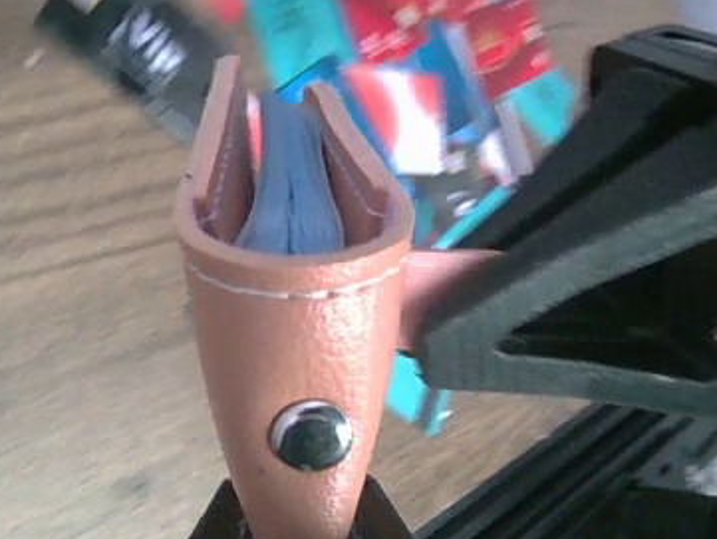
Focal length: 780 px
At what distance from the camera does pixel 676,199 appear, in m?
0.140 m from the camera.
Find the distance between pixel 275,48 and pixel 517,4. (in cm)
approx 21.5 cm
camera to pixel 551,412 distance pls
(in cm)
Its depth is about 50.5 cm.
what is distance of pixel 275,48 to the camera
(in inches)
14.3 in from the camera.
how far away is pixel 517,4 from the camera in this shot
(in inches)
It's roughly 20.1 in from the lens.
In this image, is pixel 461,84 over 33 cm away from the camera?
Yes.
